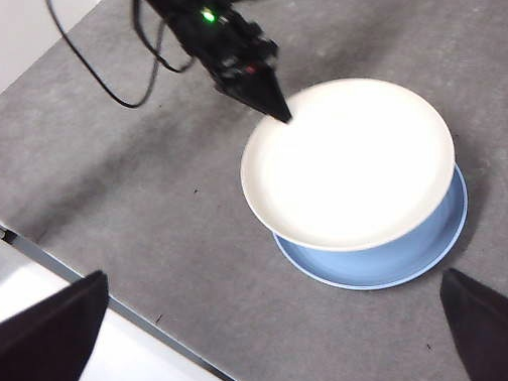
the white plate at 347,161_width = 19.5cm
the white plate at 347,161 depth value = 44.1cm
estimated depth of the blue plate at 407,261 = 43.6cm
